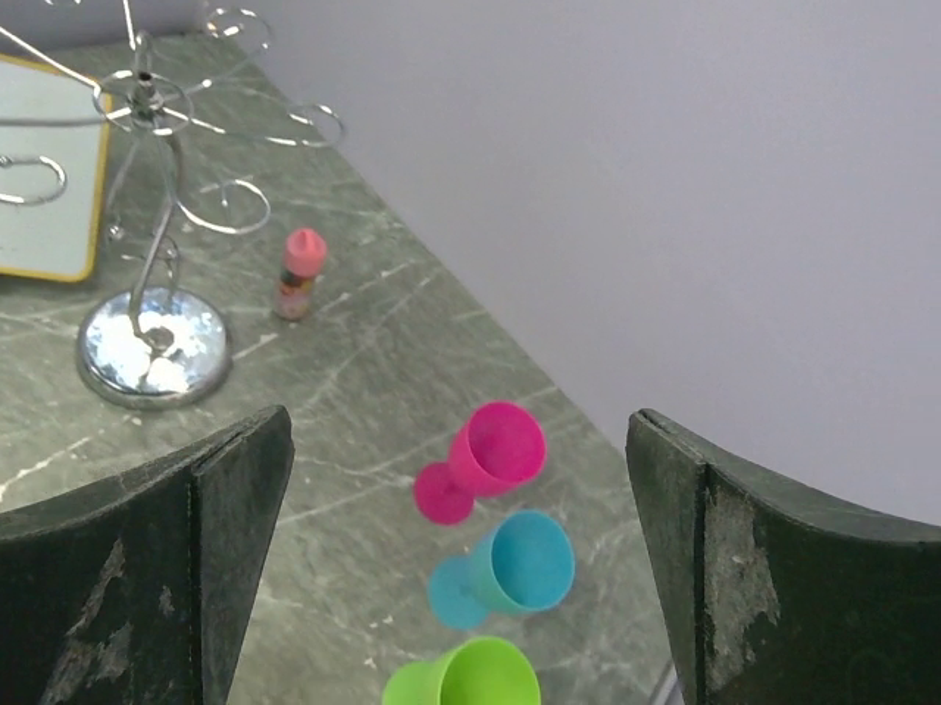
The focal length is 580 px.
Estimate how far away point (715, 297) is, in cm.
61.3
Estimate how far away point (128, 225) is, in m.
0.677
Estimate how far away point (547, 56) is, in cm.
60.3
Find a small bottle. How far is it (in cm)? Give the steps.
Position in the image: (305, 248)
Edge pixels: (282, 269), (316, 279)
Span in pixels = sqrt((316 - 282)**2 + (279 - 269)**2) = 35 px
True span ~ 3.7 cm
Depth = focal length * true span / span in pixels = 580 * 3.7 / 35 = 61.3 cm
